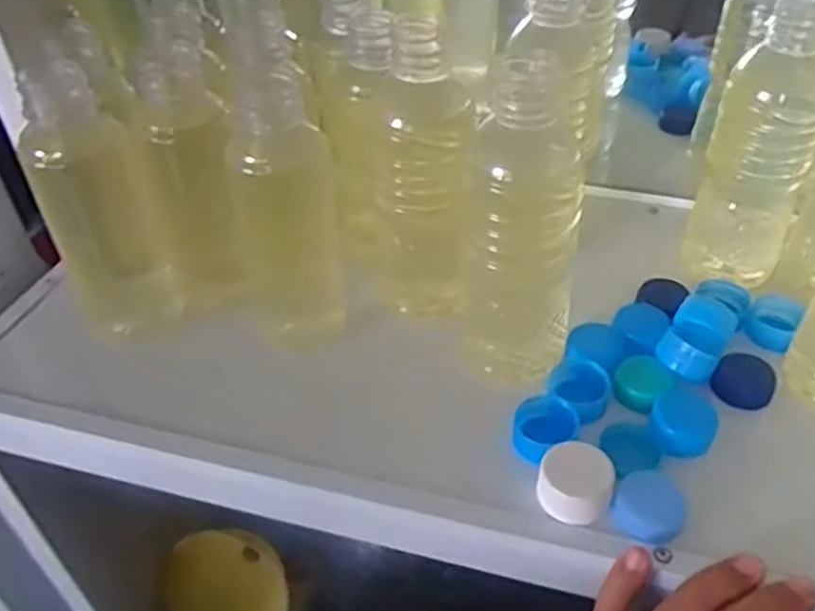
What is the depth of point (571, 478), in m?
0.320
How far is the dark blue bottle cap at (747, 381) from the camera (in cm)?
39.0
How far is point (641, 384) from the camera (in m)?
0.381
